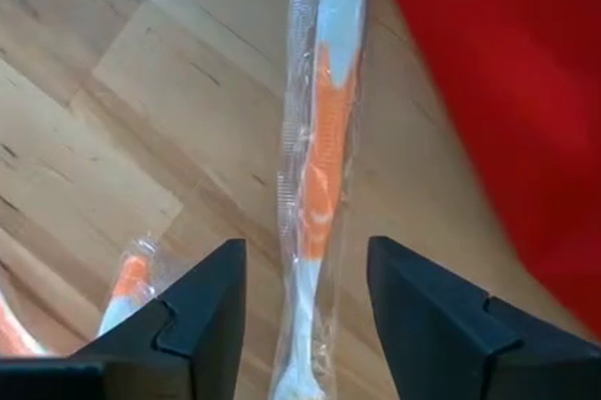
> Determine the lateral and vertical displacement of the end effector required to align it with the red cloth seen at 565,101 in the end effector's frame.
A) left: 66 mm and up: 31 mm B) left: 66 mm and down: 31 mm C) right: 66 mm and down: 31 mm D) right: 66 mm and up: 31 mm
D) right: 66 mm and up: 31 mm
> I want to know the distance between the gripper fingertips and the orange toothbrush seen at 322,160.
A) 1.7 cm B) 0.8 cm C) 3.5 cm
C) 3.5 cm
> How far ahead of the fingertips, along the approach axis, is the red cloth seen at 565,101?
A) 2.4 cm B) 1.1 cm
A) 2.4 cm
